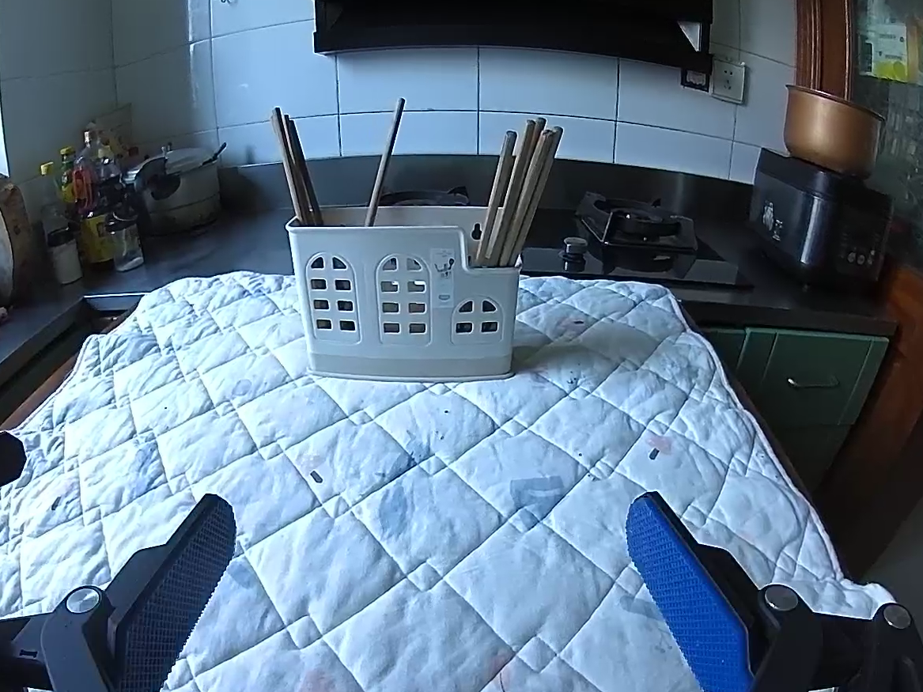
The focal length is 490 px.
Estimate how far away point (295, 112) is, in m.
1.036
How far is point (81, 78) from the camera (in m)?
0.845
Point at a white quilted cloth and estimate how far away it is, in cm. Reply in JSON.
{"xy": [430, 592], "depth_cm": 25.4}
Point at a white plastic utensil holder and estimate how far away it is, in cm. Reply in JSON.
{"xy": [395, 304], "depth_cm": 40.3}
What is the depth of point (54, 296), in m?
0.730
